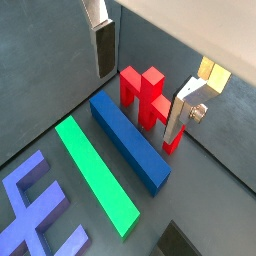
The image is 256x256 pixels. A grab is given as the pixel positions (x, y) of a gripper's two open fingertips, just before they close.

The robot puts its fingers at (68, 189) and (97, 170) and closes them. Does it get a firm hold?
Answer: No

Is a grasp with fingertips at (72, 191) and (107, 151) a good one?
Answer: Yes

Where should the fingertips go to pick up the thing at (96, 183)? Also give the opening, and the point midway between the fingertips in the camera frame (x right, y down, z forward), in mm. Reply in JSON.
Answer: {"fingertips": [[80, 188], [106, 161]], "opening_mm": 59, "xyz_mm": [-58, 63, 291]}

